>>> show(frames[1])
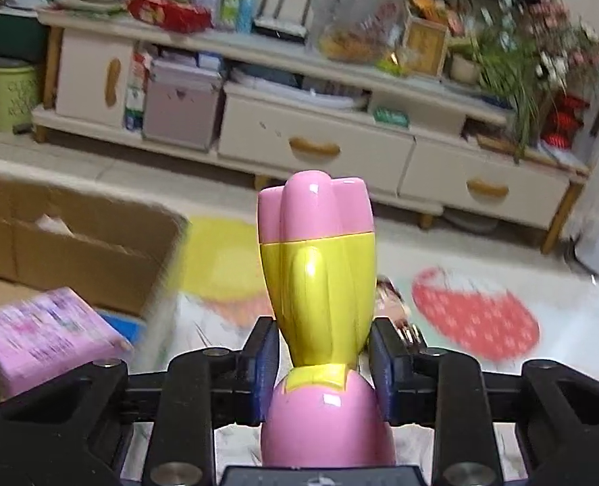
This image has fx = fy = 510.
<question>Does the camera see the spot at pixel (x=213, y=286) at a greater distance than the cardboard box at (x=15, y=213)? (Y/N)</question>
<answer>Y</answer>
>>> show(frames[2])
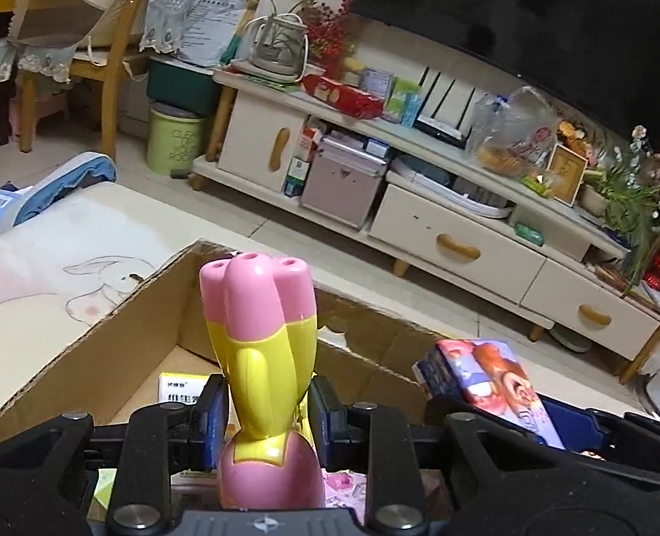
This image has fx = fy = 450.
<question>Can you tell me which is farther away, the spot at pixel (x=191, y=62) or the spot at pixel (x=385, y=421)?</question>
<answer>spot at pixel (x=191, y=62)</answer>
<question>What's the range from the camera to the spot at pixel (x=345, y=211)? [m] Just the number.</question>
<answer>1.28</answer>
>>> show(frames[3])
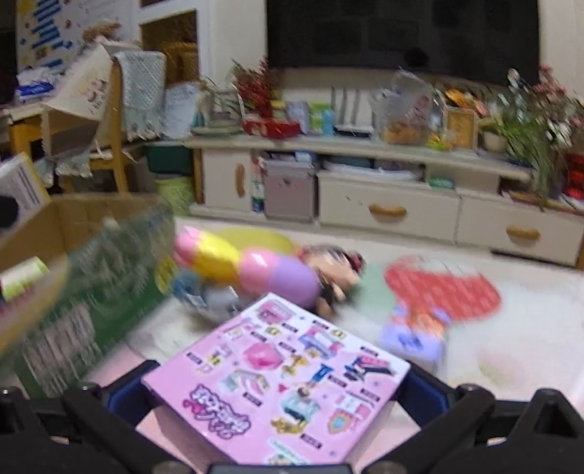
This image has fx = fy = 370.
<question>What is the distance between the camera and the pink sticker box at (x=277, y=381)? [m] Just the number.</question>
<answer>0.10</answer>
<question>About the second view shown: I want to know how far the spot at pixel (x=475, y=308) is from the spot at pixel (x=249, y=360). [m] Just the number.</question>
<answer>1.33</answer>
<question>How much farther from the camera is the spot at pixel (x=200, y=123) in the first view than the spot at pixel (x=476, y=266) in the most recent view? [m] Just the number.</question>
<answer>0.86</answer>
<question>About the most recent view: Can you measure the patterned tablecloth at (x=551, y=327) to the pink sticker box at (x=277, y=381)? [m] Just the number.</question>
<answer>0.34</answer>
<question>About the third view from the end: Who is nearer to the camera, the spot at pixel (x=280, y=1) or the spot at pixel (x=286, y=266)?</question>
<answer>spot at pixel (x=286, y=266)</answer>
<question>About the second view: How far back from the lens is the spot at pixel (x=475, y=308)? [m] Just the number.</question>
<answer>1.36</answer>
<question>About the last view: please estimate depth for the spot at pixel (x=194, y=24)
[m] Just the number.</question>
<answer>1.55</answer>
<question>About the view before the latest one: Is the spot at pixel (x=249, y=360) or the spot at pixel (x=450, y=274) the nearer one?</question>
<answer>spot at pixel (x=249, y=360)</answer>
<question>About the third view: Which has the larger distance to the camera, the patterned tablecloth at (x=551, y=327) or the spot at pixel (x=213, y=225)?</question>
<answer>spot at pixel (x=213, y=225)</answer>
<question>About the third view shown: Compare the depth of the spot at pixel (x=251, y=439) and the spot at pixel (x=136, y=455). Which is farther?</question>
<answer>spot at pixel (x=251, y=439)</answer>
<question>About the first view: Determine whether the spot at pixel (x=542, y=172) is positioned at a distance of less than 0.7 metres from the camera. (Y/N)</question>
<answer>N</answer>
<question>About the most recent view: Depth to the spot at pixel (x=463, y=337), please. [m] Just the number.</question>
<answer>0.30</answer>
